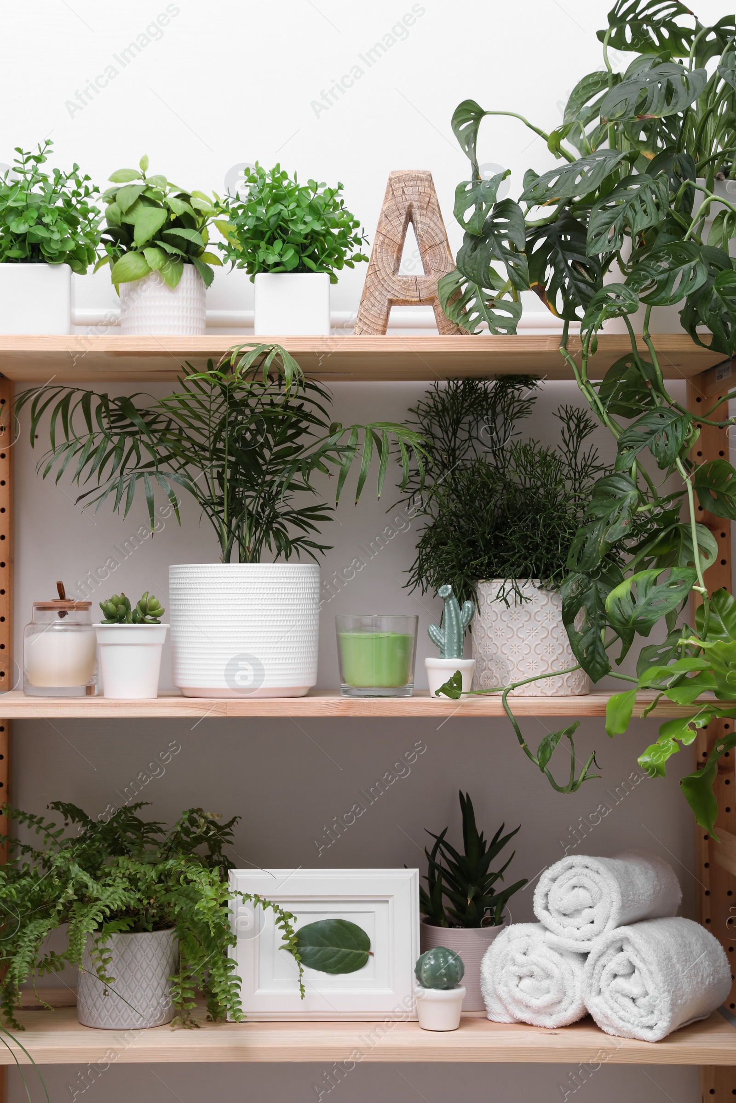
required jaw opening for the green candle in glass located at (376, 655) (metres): 0.09
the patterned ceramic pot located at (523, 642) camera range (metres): 1.45
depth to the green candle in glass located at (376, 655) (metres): 1.42
